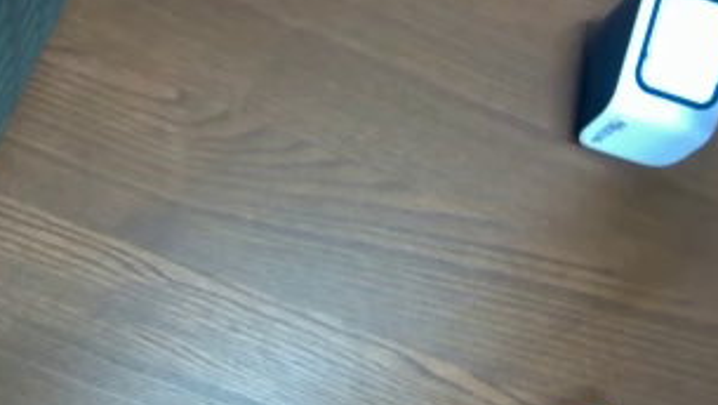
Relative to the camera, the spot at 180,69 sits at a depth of 559 mm.
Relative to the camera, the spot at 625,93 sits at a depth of 607 mm.
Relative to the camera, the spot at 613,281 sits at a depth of 629 mm.
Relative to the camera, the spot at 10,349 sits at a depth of 461 mm.
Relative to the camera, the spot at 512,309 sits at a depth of 592 mm.
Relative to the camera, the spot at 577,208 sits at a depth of 639 mm.
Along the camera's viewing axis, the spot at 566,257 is 621 mm out.
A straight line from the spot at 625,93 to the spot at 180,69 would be 331 mm long.
